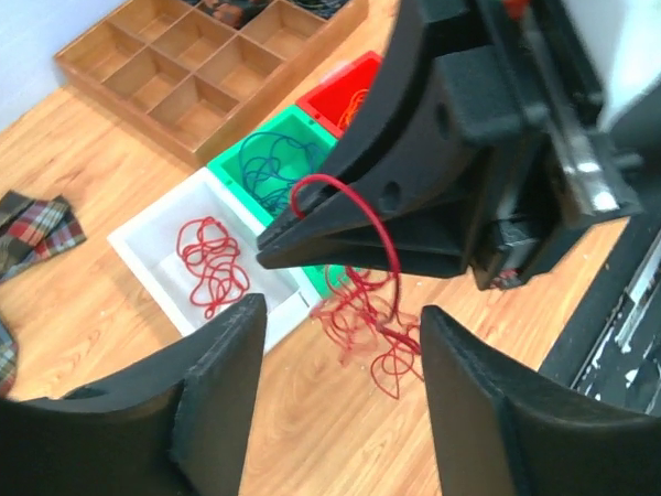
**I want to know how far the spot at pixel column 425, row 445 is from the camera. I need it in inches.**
Around 17.5 inches.

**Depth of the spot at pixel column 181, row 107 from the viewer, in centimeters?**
Around 61.5 centimeters.

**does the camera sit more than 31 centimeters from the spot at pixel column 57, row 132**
Yes.

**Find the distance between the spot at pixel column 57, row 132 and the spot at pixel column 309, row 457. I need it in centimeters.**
Around 51.8 centimeters.

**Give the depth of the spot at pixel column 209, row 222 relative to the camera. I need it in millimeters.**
Around 528 millimeters.

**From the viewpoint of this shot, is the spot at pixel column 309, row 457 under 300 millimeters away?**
No.

